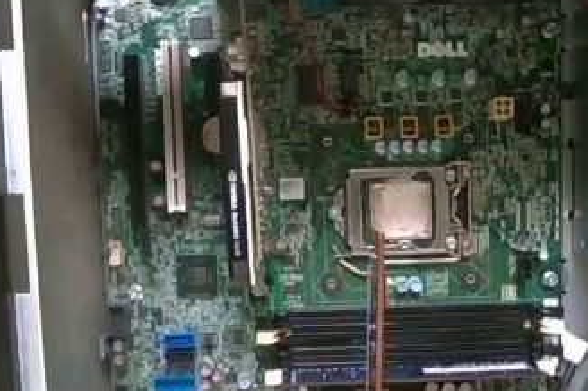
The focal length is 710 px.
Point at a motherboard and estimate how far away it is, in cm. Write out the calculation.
Pixel: (284, 137)
Edges: (105, 207), (560, 196)
Apparent size = √((560 − 105)² + (207 − 196)²) = 455 px
True size ≈ 24.3 cm
Depth = focal length × true size / apparent size = 710 × 24.3 / 455 = 37.9 cm
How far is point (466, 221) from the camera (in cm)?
37.8
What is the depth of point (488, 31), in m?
0.37
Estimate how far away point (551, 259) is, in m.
0.38
